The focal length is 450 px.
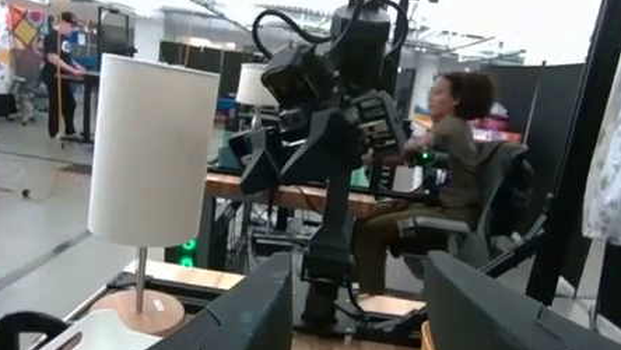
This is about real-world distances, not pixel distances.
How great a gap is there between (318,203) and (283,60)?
4.599ft

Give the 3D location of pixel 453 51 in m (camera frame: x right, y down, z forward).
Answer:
(1.595, -1.370, 5.048)

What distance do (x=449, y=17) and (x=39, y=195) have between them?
4422 millimetres

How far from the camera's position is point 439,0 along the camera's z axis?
194.03 inches

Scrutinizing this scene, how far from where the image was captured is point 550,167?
11.486 ft

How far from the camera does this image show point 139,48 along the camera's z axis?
5.488 m

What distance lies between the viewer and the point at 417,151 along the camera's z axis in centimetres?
196.2

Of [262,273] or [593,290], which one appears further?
[593,290]

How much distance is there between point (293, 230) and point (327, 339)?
2357 millimetres

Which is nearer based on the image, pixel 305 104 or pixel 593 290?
pixel 305 104

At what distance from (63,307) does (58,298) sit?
0.335 ft

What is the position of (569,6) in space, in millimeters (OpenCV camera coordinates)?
(2502, -1622, 4344)

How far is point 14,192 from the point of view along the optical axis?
13.226ft

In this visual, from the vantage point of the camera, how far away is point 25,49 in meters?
5.428

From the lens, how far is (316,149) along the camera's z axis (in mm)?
387

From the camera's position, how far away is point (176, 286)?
0.843 metres

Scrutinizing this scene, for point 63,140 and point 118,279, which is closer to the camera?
point 118,279
